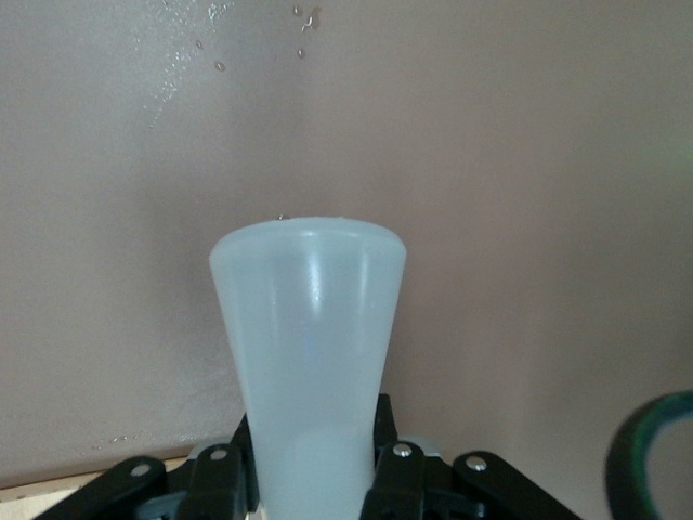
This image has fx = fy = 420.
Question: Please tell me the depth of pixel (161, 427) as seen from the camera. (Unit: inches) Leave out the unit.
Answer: 14

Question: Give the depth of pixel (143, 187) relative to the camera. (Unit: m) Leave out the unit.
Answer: 0.29

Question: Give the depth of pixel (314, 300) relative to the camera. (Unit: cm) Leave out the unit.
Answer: 12

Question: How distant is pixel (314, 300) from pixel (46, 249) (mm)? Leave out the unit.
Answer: 261

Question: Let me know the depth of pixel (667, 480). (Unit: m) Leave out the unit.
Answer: 0.64

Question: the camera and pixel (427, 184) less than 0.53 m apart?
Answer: Yes.

